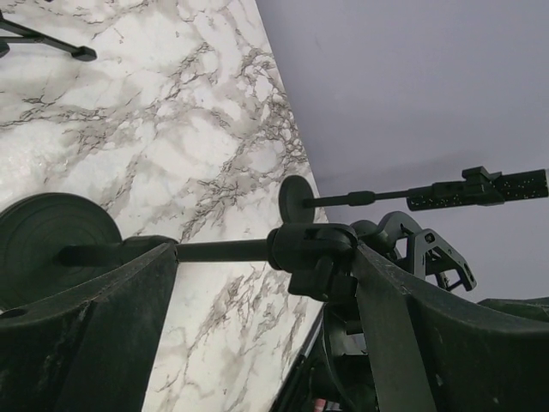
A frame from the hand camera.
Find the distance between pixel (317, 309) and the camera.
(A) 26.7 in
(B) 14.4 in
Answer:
(A) 26.7 in
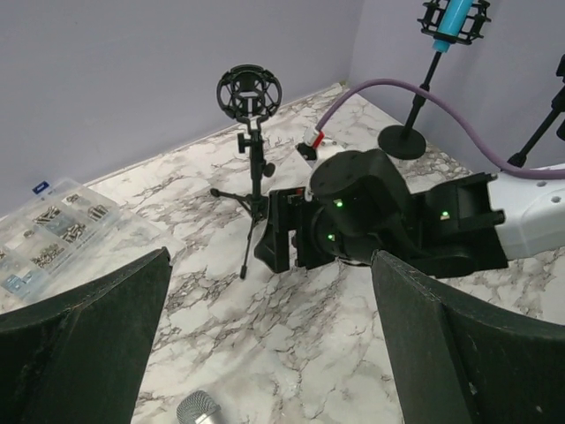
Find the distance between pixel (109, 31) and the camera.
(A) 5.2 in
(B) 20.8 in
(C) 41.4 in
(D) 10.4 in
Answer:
(B) 20.8 in
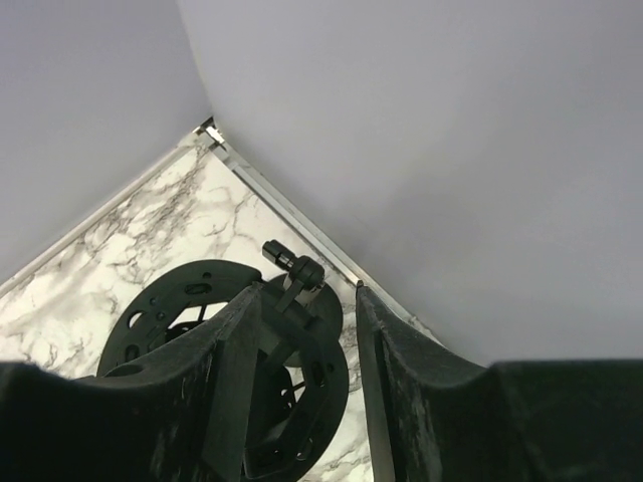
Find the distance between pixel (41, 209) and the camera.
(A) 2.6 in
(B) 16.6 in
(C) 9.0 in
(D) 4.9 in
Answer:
(B) 16.6 in
